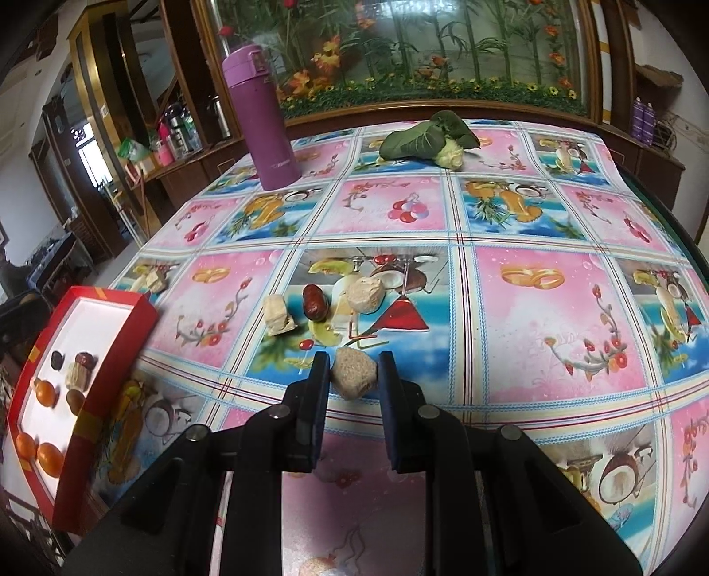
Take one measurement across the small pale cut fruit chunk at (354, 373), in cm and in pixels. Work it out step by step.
True size ≈ 2.3 cm
Endpoints: (354, 349), (354, 399)
Size in the image = 399 - 349 = 50 px
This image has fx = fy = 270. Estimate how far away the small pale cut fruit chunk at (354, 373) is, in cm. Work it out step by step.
Depth = focal length · true size / size in the image = 270 · 2.3 / 50 = 12.4 cm
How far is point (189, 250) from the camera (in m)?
0.306
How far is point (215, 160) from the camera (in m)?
1.208
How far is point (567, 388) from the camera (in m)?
0.109
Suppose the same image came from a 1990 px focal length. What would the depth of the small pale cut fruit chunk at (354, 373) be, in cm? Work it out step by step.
Depth = focal length · true size / size in the image = 1990 · 2.3 / 50 = 91.5 cm
